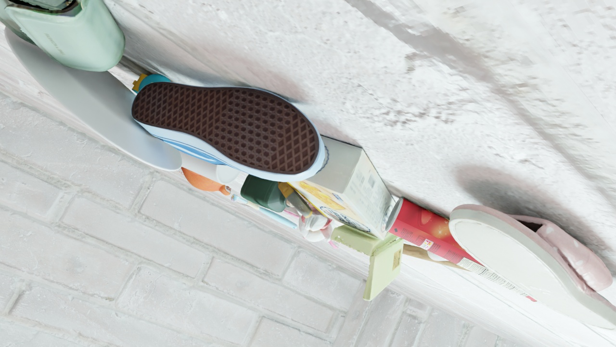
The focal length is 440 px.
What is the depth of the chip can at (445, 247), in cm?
58.2
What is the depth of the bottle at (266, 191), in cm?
93.2
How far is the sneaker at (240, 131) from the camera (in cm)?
49.4
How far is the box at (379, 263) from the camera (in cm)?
70.2
